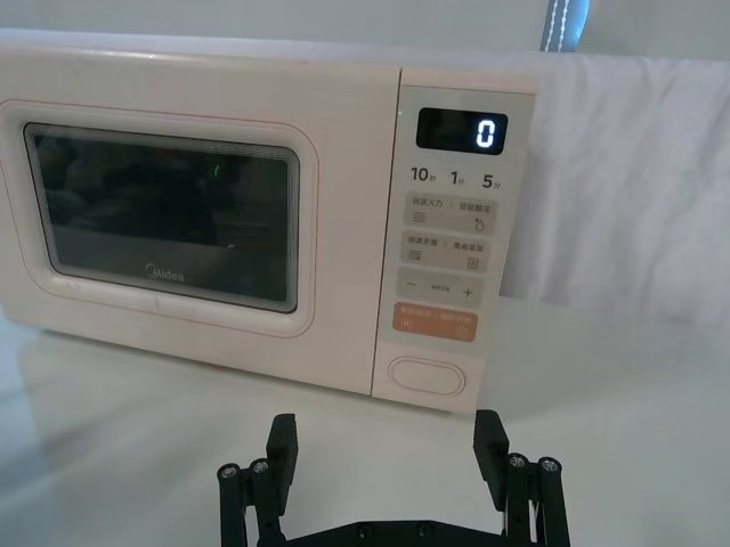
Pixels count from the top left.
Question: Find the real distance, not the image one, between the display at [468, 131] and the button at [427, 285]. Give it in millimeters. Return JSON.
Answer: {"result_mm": 103}

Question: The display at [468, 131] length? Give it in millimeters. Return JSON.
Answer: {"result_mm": 52}

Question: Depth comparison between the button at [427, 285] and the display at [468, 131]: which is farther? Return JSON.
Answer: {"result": "button"}

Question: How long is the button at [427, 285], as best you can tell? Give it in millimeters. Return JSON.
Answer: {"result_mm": 58}

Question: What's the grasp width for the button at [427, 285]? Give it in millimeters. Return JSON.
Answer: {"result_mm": 20}

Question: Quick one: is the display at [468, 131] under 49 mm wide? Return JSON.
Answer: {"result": true}

